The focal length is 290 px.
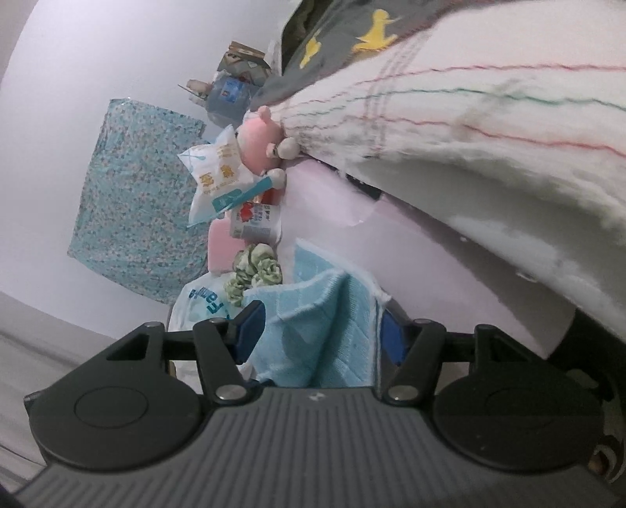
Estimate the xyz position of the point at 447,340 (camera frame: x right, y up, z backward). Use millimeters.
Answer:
(42, -33, -83)

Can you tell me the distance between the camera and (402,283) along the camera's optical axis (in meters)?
0.162

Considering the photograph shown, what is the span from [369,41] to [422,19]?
0.060m

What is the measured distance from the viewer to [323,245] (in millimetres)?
242

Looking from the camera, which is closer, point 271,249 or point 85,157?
point 271,249

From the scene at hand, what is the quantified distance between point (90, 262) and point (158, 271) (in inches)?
23.23

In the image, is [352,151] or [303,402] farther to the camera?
[352,151]

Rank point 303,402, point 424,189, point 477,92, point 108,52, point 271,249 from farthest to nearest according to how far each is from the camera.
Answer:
1. point 108,52
2. point 271,249
3. point 424,189
4. point 477,92
5. point 303,402

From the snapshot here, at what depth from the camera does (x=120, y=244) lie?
5.867ft

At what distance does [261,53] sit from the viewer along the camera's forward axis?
1550 mm

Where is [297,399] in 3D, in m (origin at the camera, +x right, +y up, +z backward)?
(-0.004, -0.034, -0.055)

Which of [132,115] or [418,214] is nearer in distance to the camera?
[418,214]

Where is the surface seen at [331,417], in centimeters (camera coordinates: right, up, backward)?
(0.3, -3.5, -4.9)

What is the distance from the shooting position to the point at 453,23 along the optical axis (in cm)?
10.3

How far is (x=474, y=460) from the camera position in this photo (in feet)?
0.110

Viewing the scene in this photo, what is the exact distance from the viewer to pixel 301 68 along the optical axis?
38.4 cm

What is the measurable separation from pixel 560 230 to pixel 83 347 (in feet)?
7.025

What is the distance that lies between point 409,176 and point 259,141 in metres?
0.261

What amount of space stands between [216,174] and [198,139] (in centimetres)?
167.8

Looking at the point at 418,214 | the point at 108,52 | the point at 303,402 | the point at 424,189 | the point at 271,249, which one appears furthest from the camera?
the point at 108,52

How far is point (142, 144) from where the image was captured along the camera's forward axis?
5.378 ft

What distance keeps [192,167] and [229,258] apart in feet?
0.467

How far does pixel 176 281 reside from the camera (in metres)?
1.993
